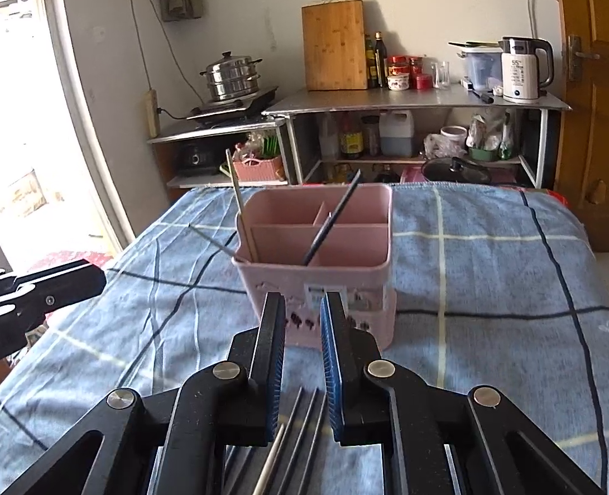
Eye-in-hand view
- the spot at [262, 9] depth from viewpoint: 143.3 cm.
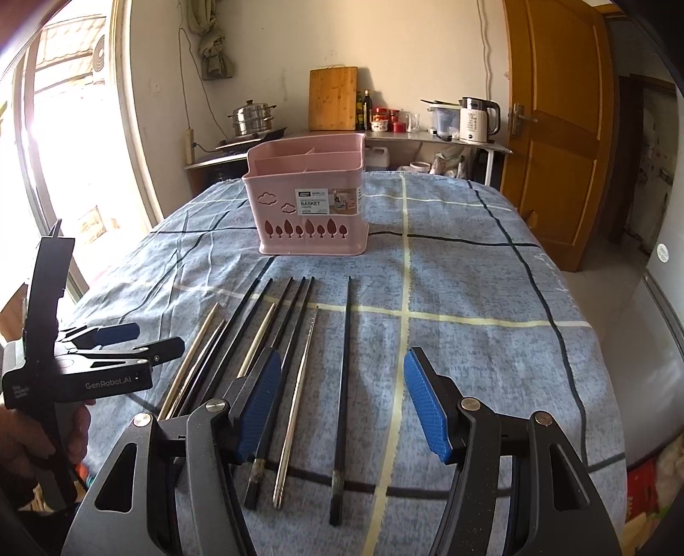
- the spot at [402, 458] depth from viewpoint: 14.1 cm.
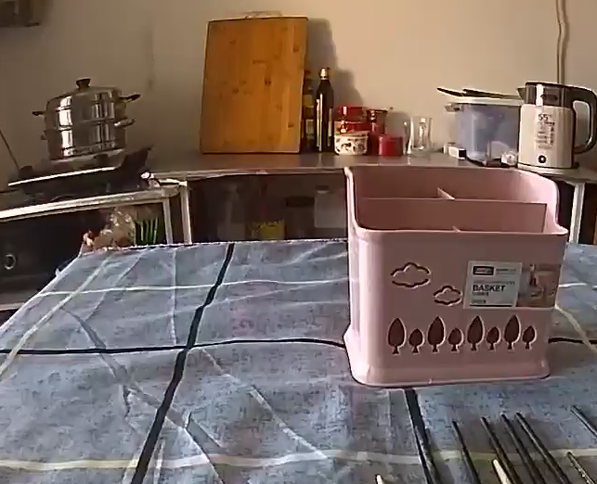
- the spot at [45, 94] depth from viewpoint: 177.2 cm.
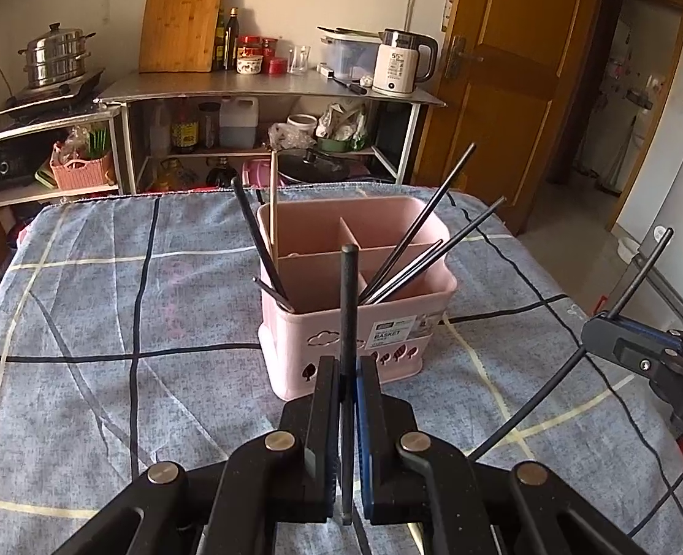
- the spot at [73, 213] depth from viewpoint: 46.6 cm.
